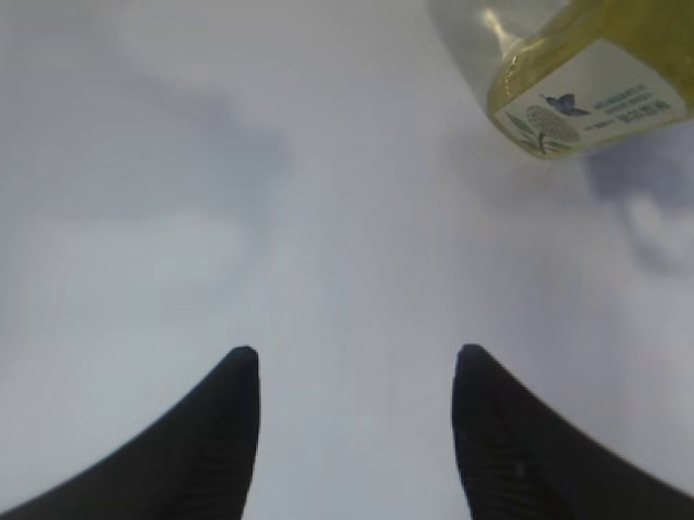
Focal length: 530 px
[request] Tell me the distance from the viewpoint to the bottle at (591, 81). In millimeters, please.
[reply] It's 203 millimeters away.
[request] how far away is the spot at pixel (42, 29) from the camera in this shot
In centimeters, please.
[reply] That's 27.7 centimeters.
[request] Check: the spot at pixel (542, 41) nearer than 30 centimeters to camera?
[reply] Yes.
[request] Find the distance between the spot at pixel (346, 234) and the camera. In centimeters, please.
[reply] It's 29.1 centimeters away.
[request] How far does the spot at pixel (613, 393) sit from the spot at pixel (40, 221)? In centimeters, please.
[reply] Estimated: 32.4 centimeters.
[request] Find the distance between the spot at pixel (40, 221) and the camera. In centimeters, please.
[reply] I'd say 27.7 centimeters.
